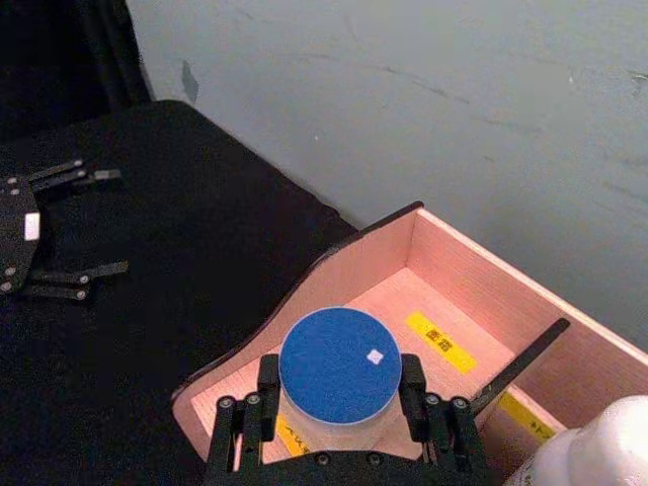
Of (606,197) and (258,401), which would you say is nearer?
(258,401)

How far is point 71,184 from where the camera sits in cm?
28.5

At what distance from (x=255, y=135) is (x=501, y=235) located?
1.241ft

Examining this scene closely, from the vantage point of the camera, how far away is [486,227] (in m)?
0.324

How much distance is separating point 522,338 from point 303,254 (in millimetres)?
246

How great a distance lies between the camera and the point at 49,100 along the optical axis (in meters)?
0.738

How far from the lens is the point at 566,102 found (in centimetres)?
23.4

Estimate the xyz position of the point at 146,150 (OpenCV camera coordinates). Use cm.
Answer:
(-26.2, -13.9, 59.3)

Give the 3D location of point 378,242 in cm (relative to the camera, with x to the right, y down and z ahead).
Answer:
(3.6, 0.0, 25.4)

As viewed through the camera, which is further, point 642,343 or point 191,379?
point 642,343

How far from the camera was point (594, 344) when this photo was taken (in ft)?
0.635

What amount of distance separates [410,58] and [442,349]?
0.217 meters

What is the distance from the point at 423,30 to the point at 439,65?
0.027m

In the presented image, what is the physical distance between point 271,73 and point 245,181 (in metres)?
0.141

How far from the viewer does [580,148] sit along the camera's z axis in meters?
0.240

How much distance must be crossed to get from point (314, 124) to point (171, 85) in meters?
0.431

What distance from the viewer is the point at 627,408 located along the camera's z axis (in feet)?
0.356

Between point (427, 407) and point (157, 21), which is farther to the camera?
point (157, 21)

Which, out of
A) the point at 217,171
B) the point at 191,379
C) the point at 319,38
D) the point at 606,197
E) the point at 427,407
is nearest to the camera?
the point at 427,407

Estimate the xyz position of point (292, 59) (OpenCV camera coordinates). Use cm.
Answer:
(-3.1, -19.6, 42.2)

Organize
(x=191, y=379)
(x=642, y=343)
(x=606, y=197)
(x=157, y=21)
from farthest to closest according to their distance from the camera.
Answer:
(x=157, y=21) > (x=642, y=343) > (x=606, y=197) > (x=191, y=379)

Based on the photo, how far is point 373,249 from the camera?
0.255 meters

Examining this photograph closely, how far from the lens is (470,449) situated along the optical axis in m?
0.118
